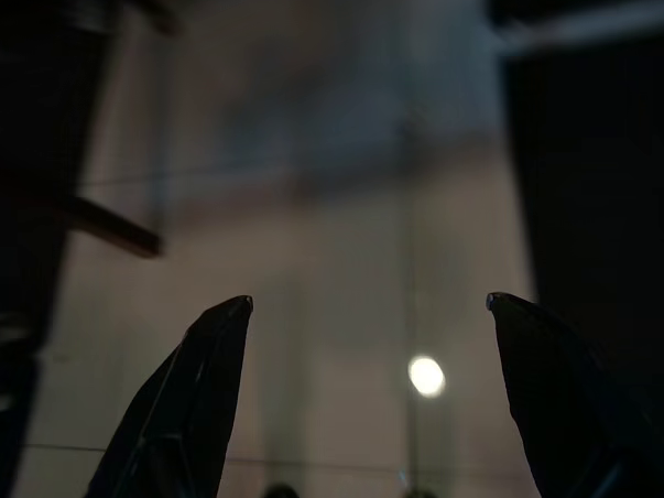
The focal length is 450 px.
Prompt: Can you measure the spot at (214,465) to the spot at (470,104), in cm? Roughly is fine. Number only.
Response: 80

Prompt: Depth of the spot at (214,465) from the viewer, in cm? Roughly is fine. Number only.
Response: 8

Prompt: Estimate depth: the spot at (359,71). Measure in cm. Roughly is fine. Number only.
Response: 85

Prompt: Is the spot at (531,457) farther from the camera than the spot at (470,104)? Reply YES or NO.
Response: NO.

